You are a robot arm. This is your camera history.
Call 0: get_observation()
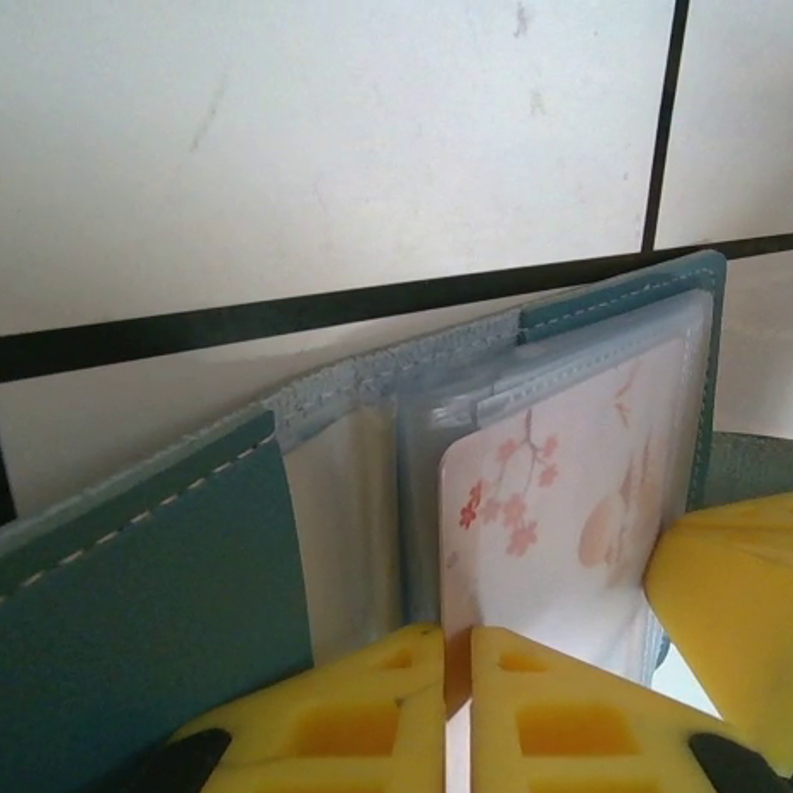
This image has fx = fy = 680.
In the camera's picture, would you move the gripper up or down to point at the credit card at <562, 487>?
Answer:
up
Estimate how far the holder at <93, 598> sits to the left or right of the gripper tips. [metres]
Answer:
left by 0.032m
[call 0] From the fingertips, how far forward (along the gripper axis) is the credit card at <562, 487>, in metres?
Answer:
0.016m
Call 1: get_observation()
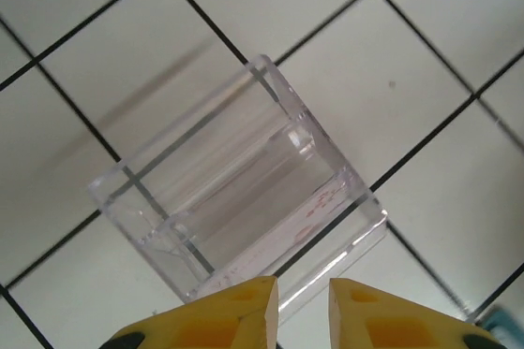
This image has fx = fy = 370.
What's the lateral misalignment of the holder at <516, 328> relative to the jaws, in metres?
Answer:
right by 0.131m
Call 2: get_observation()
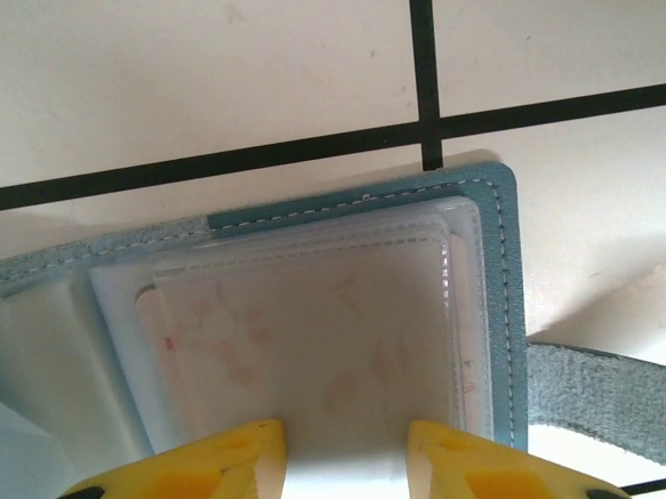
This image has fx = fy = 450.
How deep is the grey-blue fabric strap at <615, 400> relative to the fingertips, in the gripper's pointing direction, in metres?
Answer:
0.009m
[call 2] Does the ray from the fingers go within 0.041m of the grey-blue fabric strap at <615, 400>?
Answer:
no
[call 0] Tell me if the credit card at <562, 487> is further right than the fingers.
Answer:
yes
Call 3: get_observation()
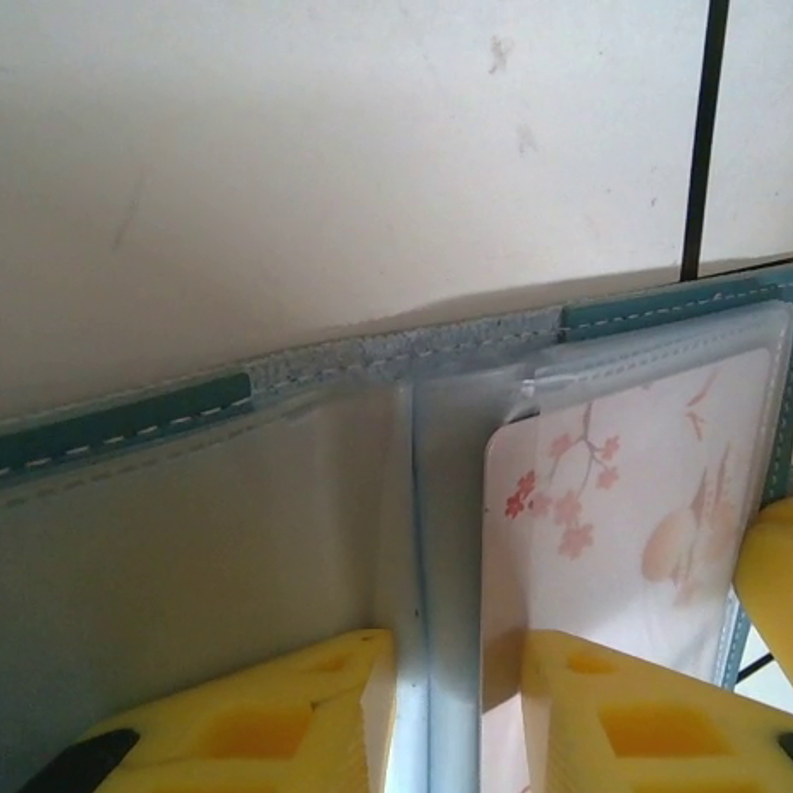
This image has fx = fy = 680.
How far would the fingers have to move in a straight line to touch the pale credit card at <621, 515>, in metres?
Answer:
0.031m
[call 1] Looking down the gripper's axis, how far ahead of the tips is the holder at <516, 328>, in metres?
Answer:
0.087m
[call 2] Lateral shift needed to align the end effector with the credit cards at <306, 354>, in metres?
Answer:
left by 0.008m
